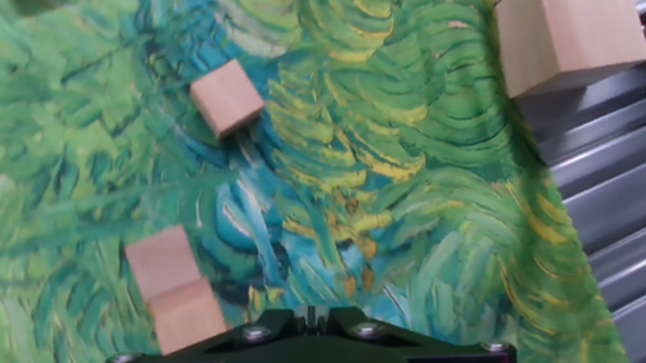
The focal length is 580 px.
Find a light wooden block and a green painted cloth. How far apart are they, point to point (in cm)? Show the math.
Light wooden block: at (159, 257), depth: about 29.9 cm
Green painted cloth: at (374, 204), depth: about 35.2 cm
Gap in the image plane: about 11.7 cm
Depth gap = 35.2 - 29.9 = 5.3 cm
Total distance = sqrt(gap in the image plane^2 + depth gap^2) = sqrt(11.7^2 + 5.3^2) = 12.8 cm
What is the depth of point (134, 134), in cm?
33.1
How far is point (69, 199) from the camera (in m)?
0.320
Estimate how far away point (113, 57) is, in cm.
33.5
